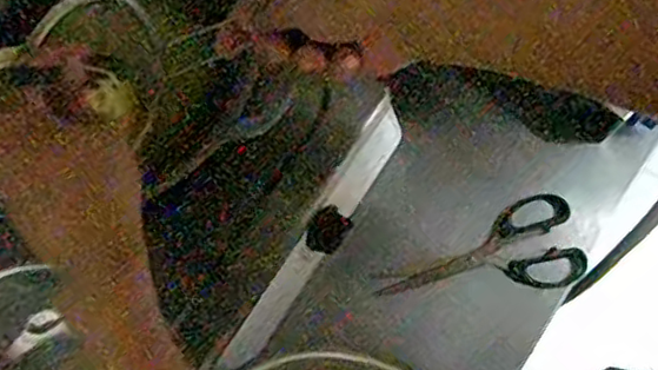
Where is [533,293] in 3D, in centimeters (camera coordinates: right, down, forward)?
(19.6, 10.4, 68.7)

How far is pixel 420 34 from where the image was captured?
69.9 cm

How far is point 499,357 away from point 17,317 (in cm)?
43.0

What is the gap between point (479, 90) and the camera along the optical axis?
0.70 meters

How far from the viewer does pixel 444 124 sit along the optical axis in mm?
698

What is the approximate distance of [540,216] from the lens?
2.286 ft

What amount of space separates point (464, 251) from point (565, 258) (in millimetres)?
95

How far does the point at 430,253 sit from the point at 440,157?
3.69 inches

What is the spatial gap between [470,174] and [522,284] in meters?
0.12

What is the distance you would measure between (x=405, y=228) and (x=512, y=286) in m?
0.12

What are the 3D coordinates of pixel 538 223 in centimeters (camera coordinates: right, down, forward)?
(20.3, 3.7, 69.5)

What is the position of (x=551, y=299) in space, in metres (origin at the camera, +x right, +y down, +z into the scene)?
(0.212, 0.109, 0.685)

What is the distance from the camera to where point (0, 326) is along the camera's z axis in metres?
0.60

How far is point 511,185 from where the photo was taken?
2.307 ft

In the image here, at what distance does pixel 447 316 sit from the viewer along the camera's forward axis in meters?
0.69

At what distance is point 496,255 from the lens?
0.69 meters

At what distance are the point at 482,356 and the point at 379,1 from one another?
0.35 meters

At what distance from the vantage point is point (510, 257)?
0.69 meters
